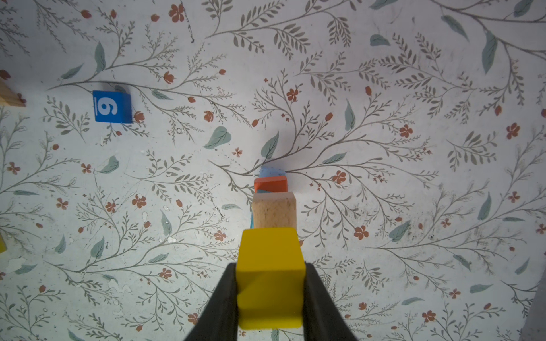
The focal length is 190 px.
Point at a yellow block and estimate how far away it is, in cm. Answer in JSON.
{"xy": [270, 270], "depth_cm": 8.0}
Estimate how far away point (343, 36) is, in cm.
20.4
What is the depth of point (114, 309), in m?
0.258
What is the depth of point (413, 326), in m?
0.272
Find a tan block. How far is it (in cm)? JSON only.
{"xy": [273, 206], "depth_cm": 12.3}
